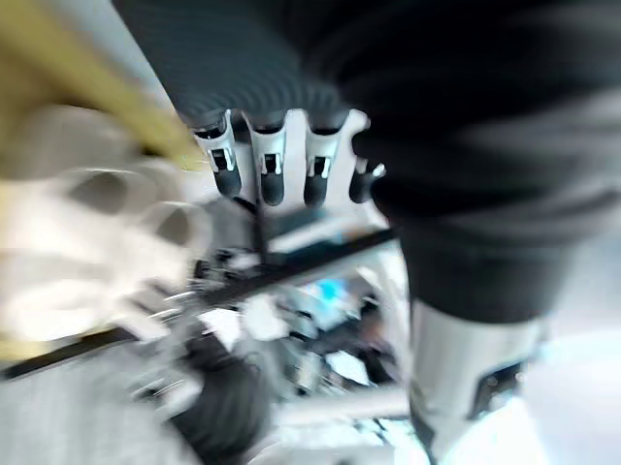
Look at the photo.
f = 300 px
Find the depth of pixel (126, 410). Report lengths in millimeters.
703 millimeters
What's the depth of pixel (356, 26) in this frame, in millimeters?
56 millimeters
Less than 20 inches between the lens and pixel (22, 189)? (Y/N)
Y
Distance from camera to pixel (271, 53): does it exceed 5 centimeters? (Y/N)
Y
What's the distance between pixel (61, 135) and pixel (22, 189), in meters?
0.075 meters
